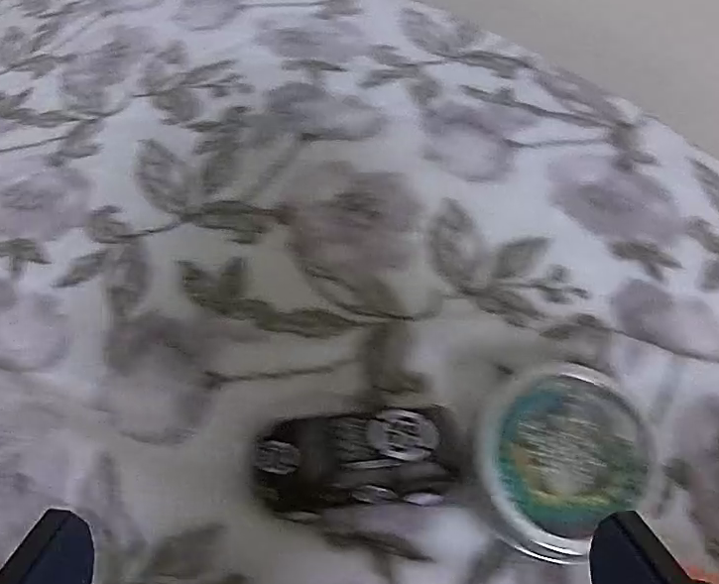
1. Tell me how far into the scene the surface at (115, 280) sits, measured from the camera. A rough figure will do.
26 centimetres.
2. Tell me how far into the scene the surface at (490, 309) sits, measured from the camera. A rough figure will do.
26 centimetres.
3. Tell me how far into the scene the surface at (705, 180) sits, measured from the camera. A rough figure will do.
31 centimetres.
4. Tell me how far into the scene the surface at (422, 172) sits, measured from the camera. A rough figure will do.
30 centimetres.
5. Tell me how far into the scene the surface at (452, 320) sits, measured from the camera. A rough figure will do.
25 centimetres.
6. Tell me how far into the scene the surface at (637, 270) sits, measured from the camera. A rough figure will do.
27 centimetres.
